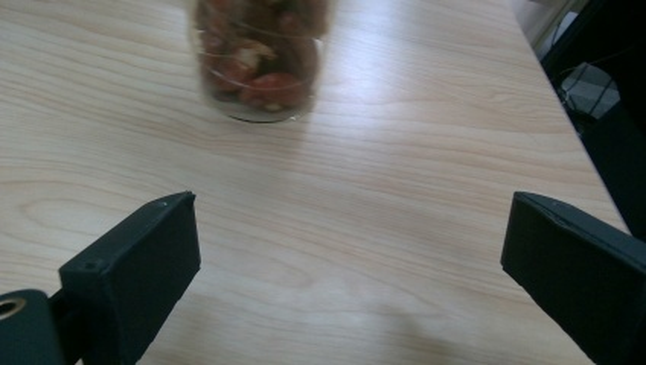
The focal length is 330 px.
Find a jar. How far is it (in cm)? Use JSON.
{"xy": [259, 37], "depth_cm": 13.3}
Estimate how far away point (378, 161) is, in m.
0.160
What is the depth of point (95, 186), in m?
0.125
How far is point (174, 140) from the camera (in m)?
0.145
